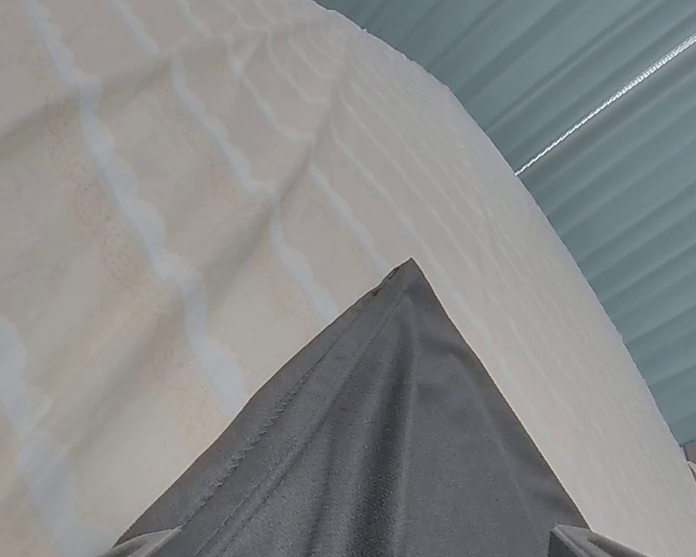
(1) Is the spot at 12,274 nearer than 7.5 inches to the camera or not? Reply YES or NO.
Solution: YES.
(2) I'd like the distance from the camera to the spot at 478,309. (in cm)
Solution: It's 35.5 centimeters away.
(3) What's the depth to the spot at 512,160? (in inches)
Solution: Approximately 55.5 inches.
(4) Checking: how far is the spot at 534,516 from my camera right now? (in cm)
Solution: Estimated at 22.0 centimeters.
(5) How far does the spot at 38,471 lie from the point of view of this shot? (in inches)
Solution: Looks like 3.5 inches.
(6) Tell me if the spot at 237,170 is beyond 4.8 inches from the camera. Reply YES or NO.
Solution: YES.
